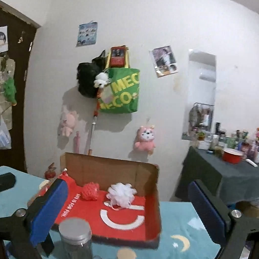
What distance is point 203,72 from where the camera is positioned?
1.262m

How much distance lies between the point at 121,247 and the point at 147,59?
1.385m

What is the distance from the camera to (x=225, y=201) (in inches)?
27.59

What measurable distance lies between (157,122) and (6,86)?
1.518 m

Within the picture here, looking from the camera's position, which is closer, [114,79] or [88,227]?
[88,227]

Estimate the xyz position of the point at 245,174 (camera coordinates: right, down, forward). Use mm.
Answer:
(720, 265, 716)

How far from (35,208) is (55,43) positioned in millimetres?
1804

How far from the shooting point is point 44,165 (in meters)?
1.550

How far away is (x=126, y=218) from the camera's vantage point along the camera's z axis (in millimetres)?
405

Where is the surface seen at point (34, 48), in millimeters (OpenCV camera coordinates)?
(-1121, -991, 1380)

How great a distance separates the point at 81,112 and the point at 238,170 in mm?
1406

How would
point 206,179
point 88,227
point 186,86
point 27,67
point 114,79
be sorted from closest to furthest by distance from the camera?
point 88,227 → point 206,179 → point 114,79 → point 186,86 → point 27,67

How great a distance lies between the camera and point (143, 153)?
141.5 centimetres

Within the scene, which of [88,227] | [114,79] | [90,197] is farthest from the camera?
[114,79]

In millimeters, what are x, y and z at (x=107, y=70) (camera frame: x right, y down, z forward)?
(-182, -482, 1176)

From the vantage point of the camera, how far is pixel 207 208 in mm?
75

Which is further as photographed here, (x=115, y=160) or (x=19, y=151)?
(x=19, y=151)

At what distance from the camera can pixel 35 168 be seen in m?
1.574

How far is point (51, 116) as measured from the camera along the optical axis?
146.2cm

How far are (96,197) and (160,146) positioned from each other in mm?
1007

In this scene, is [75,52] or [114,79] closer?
[114,79]

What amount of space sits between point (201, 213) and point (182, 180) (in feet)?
4.642

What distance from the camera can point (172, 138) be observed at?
1.372 meters
